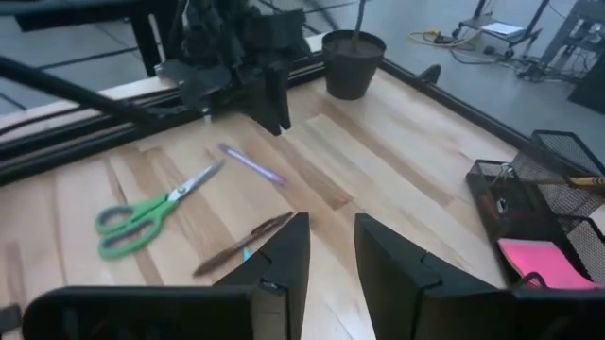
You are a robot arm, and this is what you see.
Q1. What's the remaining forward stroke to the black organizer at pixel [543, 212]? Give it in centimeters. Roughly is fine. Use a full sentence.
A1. The remaining forward travel before the fingers are even with the black organizer at pixel [543, 212] is 26 centimeters.

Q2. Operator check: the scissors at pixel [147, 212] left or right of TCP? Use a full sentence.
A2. Compared with the jaws, the scissors at pixel [147, 212] is off to the left.

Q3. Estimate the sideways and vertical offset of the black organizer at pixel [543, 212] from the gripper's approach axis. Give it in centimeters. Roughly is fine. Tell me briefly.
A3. It's 30 centimeters to the right and 13 centimeters down.

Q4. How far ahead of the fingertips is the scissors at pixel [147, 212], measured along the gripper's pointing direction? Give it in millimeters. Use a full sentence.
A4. The along-axis distance from the fingertips to the scissors at pixel [147, 212] works out to 252 millimeters.

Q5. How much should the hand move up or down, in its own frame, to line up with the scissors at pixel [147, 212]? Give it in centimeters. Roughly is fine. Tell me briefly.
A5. It's 13 centimeters down.

